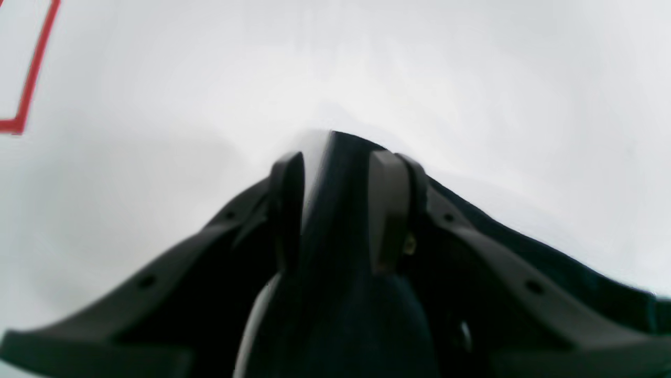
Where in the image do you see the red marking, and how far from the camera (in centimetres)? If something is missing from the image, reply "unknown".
x=31, y=67, 20.1cm

